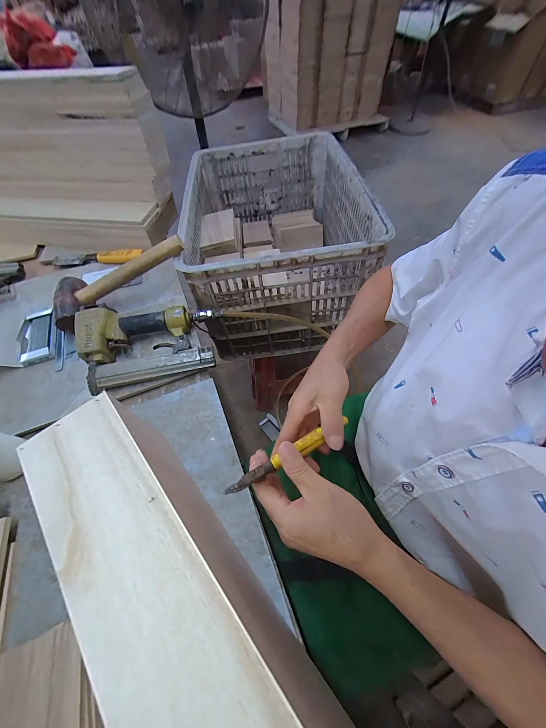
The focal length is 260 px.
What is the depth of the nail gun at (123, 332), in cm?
48.8
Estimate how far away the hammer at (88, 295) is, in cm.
51.7
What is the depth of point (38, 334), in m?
0.521
